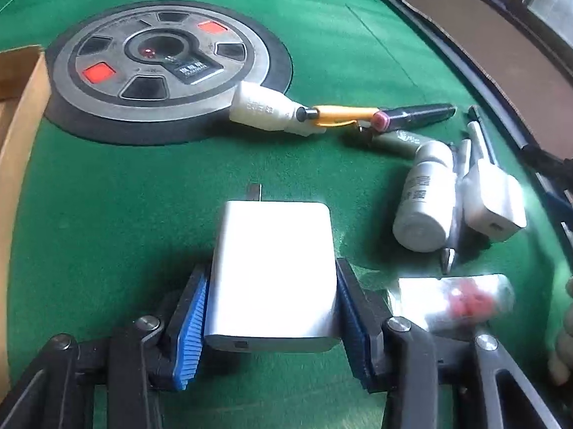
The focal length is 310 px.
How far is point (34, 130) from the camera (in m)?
0.154
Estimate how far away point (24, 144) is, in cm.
14.0
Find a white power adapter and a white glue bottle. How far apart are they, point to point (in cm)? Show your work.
White power adapter: pixel (271, 298), depth ≈ 9.4 cm
White glue bottle: pixel (424, 215), depth ≈ 15.3 cm
Offset across the image ≈ 8.6 cm
Depth offset = 15.3 - 9.4 = 5.9 cm
Distance = √(offset across the image² + depth offset²) = √(8.6² + 5.9²) = 10.4 cm
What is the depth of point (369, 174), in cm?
20.2
